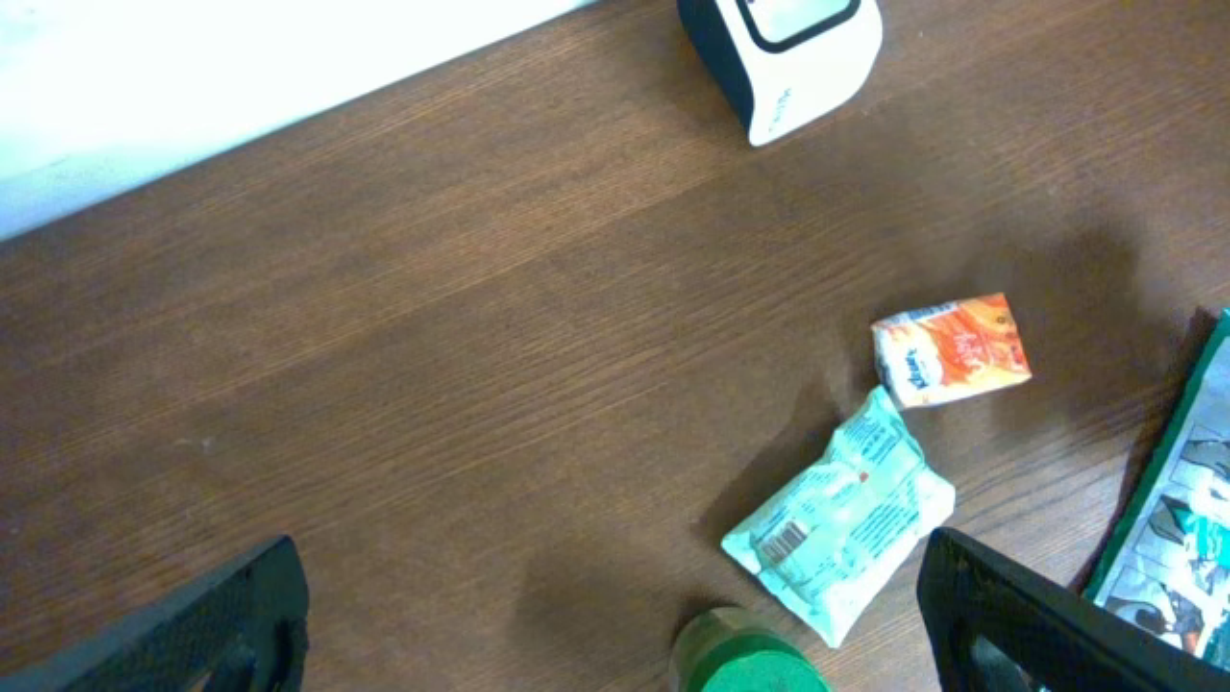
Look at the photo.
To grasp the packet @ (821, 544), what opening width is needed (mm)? The packet @ (821, 544) is approximately 68 millimetres in width.
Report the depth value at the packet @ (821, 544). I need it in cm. From the lens, the packet @ (821, 544) is about 34.0 centimetres away.
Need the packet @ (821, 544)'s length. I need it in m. Judging from the image, the packet @ (821, 544) is about 0.112 metres long.
